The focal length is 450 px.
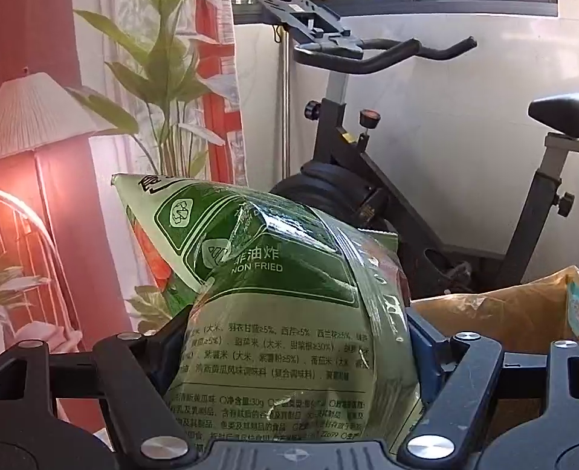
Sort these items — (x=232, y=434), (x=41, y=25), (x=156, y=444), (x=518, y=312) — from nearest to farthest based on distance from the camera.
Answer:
(x=156, y=444)
(x=232, y=434)
(x=518, y=312)
(x=41, y=25)

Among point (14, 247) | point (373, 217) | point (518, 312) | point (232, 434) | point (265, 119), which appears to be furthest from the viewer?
point (265, 119)

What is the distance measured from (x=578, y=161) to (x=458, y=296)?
94.1 cm

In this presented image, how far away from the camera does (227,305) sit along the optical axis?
4.21 inches

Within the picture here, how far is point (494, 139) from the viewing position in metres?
1.158

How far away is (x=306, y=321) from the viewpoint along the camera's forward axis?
10.6 cm

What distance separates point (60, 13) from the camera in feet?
2.030

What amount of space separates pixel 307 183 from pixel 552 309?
97.5 centimetres

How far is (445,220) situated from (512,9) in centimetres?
67.7

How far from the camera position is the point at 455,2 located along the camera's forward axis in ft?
3.812

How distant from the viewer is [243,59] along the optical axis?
137.7 cm

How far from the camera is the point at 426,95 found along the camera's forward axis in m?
1.254

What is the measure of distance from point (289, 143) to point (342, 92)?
0.476 meters

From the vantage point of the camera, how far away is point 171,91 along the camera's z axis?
846 millimetres

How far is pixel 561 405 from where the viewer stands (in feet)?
0.214

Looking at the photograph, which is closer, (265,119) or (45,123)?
(45,123)

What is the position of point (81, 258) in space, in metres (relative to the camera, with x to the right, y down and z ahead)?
(-0.380, 0.046, 0.766)

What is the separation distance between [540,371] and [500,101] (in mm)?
1205

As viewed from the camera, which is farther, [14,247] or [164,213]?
[14,247]

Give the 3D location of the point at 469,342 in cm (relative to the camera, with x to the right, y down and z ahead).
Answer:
(4.3, 2.6, 10.1)

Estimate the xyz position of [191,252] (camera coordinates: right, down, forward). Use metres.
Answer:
(-0.029, 0.005, 0.134)

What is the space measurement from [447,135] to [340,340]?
1.278 m

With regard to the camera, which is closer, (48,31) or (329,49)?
(48,31)
